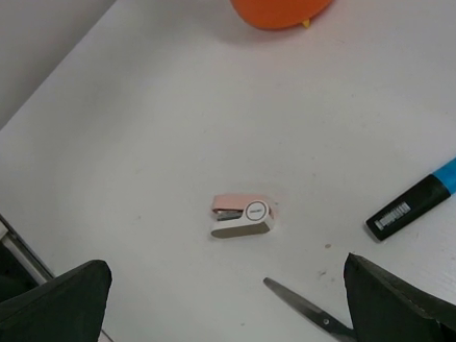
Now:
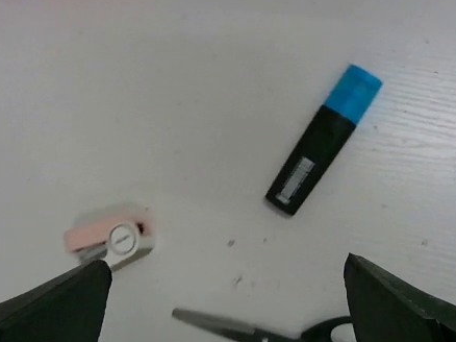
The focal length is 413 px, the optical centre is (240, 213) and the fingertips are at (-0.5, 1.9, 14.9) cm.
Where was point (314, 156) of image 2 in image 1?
[412, 204]
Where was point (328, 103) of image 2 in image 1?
[435, 174]
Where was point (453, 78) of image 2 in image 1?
out of view
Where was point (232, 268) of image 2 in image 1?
[322, 263]
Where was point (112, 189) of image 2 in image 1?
[259, 183]
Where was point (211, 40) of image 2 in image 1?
[365, 114]
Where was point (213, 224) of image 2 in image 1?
[320, 229]
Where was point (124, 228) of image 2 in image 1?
[260, 204]
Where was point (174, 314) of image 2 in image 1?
[265, 281]
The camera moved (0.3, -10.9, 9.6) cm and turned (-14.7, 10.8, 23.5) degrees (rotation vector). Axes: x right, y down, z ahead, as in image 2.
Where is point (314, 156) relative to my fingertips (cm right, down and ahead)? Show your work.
In image 1: (412, 204)
Lens distortion: small
Corrected for the turn = (412, 204) rotated by (14.7, -10.8, -23.5) degrees = (296, 48)
Parallax in y = 48 − 156 = -108 px
Pixels from centre = 48 − 213 = -165 px
Depth = (focal length × move down − pixels from centre × move ahead) / parallax = (413 × (-10.9) − (-165) × 9.6) / (-108) = (-4501.7 − (-1584)) / (-108) = -2917.7 / (-108) = 27.0 cm
Right of the camera = (x − centre x) × depth / focal length = (314 − 240) × 27.0 / 413 = 4.8 cm
Down from the camera = (y − centre y) × depth / focal length = (156 − 213) × 27.0 / 413 = -3.7 cm
From the fingertips = (right, down, depth) − fingertips = (4.8, -3.7, 27.0) − (-0.5, 1.9, 14.9) = (5.3, -5.6, 12.1) cm
Between the fingers? no
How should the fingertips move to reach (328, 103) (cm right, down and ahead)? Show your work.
In image 1: (435, 174)
Lens distortion: small
Corrected for the turn = (435, 174) rotated by (14.7, -10.8, -23.5) degrees = (307, 9)
Parallax in y = 9 − 103 = -94 px
Pixels from centre = 9 − 213 = -204 px
Depth = (focal length × move down − pixels from centre × move ahead) / parallax = (413 × (-10.9) − (-204) × 9.6) / (-94) = (-4501.7 − (-1958.4)) / (-94) = -2543.3 / (-94) = 27.1 cm
Right of the camera = (x − centre x) × depth / focal length = (328 − 240) × 27.1 / 413 = 5.8 cm
Down from the camera = (y − centre y) × depth / focal length = (103 − 213) × 27.1 / 413 = -7.2 cm
From the fingertips = (right, down, depth) − fingertips = (5.8, -7.2, 27.1) − (-0.5, 1.9, 14.9) = (6.3, -9.1, 12.2) cm
Between the fingers? no
